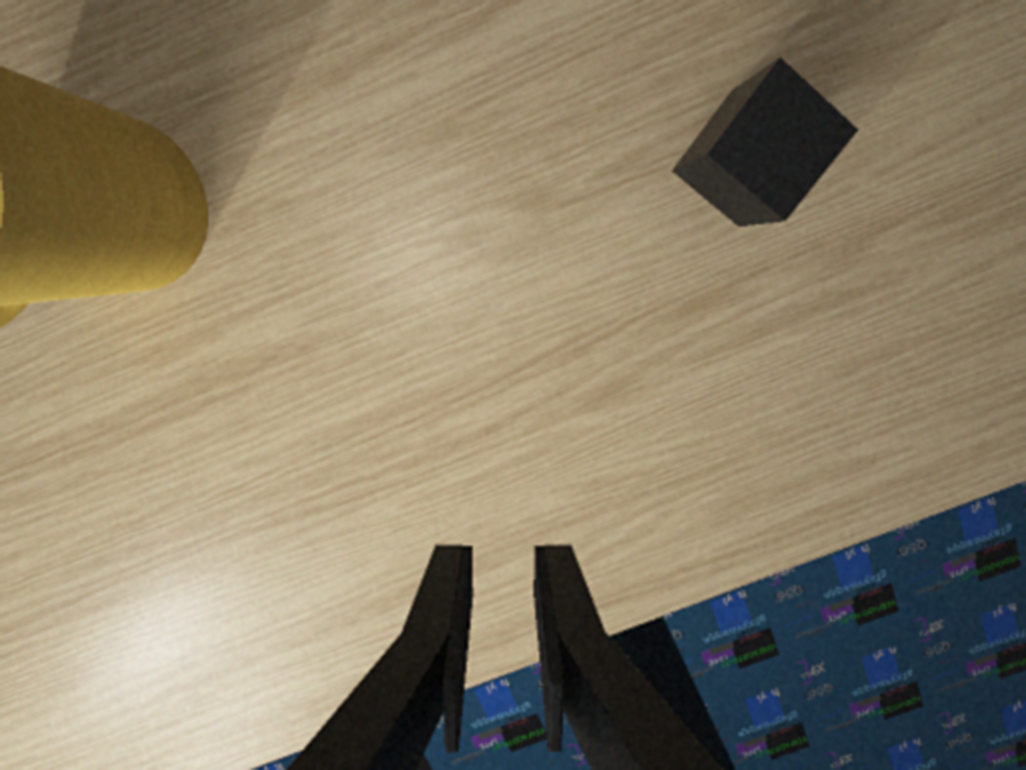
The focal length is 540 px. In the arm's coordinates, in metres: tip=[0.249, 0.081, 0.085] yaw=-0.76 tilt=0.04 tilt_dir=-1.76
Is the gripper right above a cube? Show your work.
Cube: pixel (766, 147)
Where the gripper would land: (497, 406)
Gap right in the picture ~ 0.095 m
Gap up in the picture ~ 0.105 m
Picture right, in the arm's axes = (cos(yaw), sin(yaw)) = (cos(-0.76), sin(-0.76)) = (0.725, -0.689)
Picture up, in the arm's axes = (-sin(yaw), cos(yaw)) = (0.689, 0.725)
Move = gap right * picture right + gap up * picture up = 0.095 * (0.725, -0.689) + 0.105 * (0.689, 0.725) = (0.141, 0.011) m
Goal = tip + move = (0.249, 0.081) + (0.141, 0.011) = (0.390, 0.092) m
Length of the move = sqrt(0.141**2 + 0.011**2) = 0.141 m
Lined up (within 0.02 m)? 0.141 >= 0.02, so no
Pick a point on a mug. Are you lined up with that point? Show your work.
Mug: pixel (89, 199)
Where the gripper would land: (497, 406)
Gap right in the picture ~ -0.120 m
Gap up in the picture ~ 0.082 m
Picture right, in the arm's axes = (cos(yaw), sin(yaw)) = (cos(-0.76), sin(-0.76)) = (0.725, -0.689)
Picture up, in the arm's axes = (-sin(yaw), cos(yaw)) = (0.689, 0.725)
Move = gap right * picture right + gap up * picture up = -0.120 * (0.725, -0.689) + 0.082 * (0.689, 0.725) = (-0.031, 0.142) m
Goal = tip + move = (0.249, 0.081) + (-0.031, 0.142) = (0.218, 0.223) m
Length of the move = sqrt((-0.031)**2 + 0.142**2) = 0.145 m
Lined up (within 0.02 m)? 0.145 >= 0.02, so no
